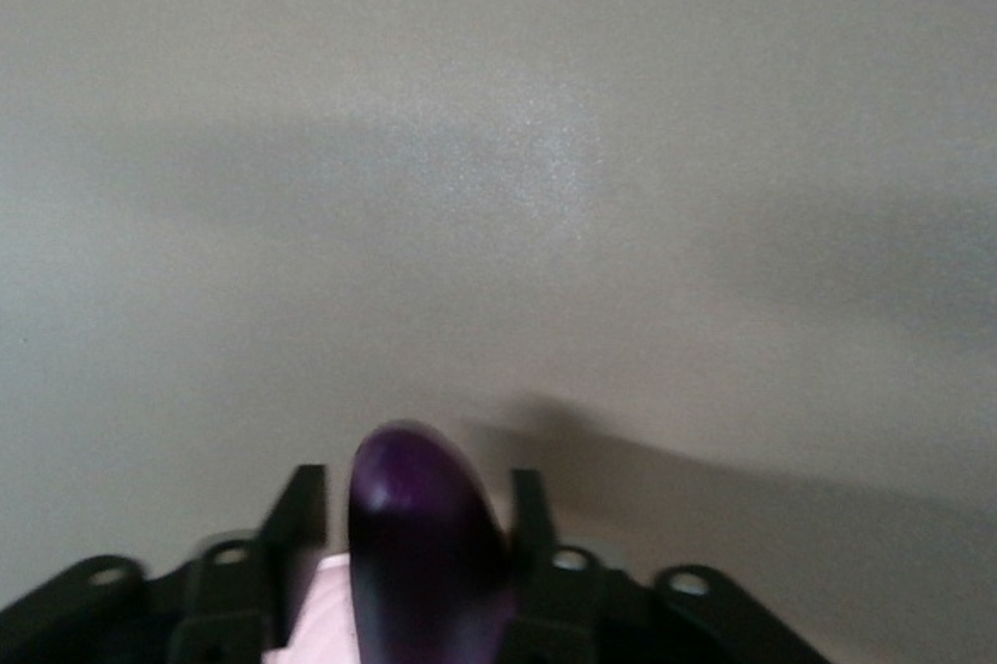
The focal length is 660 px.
Operator: How much distance separates the camera from the eggplant at (418, 547)? (Unit: centimetres)
Robot: about 14.8 cm
